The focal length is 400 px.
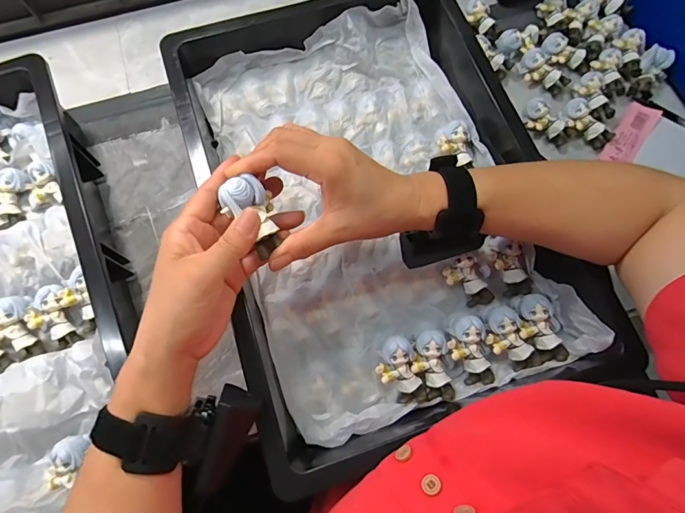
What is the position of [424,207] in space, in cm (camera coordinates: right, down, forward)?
(6.0, -3.6, 29.6)

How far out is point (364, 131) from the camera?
43.5cm

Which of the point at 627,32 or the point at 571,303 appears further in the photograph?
the point at 627,32

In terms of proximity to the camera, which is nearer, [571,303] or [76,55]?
[571,303]

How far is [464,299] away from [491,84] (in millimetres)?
207

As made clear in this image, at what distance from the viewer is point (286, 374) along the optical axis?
13.89 inches

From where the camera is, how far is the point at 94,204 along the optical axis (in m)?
0.417

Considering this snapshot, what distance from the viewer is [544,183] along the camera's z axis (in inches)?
11.70

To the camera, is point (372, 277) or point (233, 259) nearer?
point (233, 259)

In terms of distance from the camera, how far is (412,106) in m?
0.443

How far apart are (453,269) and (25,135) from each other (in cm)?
43.6

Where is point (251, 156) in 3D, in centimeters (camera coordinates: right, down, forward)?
(-6.1, -6.7, 26.7)

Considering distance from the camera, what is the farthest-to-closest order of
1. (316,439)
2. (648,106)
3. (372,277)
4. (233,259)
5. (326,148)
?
(648,106) → (372,277) → (316,439) → (326,148) → (233,259)

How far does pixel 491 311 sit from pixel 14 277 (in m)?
0.429

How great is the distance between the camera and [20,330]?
336mm

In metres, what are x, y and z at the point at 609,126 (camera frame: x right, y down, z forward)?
(0.286, -0.140, 0.438)

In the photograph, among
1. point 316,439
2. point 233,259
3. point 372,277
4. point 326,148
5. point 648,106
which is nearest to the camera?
point 233,259

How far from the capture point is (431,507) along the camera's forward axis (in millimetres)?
230

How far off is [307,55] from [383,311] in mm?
292

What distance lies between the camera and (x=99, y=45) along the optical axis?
47.9 cm

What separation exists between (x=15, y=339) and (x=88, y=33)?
1.237 ft

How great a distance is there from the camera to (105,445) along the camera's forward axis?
0.754 feet

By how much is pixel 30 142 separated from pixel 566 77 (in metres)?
0.565
